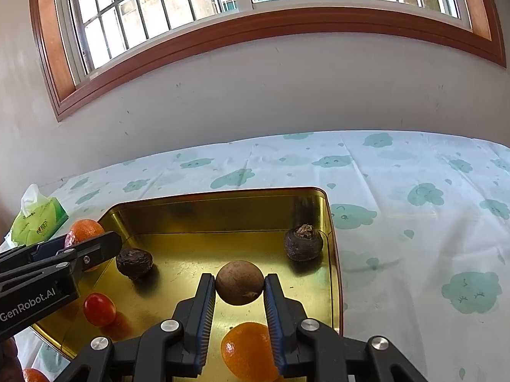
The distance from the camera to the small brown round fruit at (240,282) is 11.3 cm.
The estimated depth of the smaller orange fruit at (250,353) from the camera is 11.5 cm.
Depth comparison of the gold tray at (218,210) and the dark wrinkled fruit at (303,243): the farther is the gold tray.
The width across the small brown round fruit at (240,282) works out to 2.5 cm.
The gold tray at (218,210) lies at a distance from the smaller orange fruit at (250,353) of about 14.6 cm.
